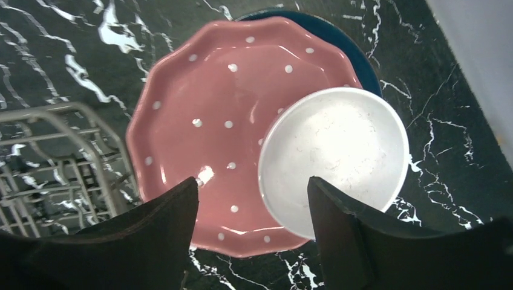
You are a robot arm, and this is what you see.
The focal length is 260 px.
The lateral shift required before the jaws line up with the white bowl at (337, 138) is 0.075 metres right.
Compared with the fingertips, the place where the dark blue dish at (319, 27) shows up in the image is higher.
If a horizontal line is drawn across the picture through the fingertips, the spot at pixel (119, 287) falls below it.
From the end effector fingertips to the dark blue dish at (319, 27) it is 0.139 metres.
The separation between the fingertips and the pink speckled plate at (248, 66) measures 0.095 metres.
